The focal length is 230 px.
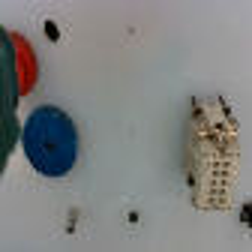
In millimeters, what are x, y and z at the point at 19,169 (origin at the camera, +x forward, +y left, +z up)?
(285, 145, -58)

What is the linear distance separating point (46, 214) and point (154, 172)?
6.60 inches

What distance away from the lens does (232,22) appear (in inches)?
8.09

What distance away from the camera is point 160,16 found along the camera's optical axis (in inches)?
8.61

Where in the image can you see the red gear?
[19,67]

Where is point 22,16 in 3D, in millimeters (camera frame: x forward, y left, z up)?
(232, 120, 125)

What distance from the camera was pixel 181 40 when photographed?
0.22 m

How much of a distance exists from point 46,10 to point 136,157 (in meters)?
0.20

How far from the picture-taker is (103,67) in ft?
0.78

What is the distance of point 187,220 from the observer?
0.28 meters

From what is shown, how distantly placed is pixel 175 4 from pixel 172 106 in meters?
0.11

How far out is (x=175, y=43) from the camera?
226 millimetres

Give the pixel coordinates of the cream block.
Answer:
(214,154)

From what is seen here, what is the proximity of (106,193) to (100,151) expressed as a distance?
0.198 ft

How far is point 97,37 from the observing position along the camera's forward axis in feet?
0.76

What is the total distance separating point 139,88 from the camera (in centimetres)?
24.3

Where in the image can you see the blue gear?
(49, 139)
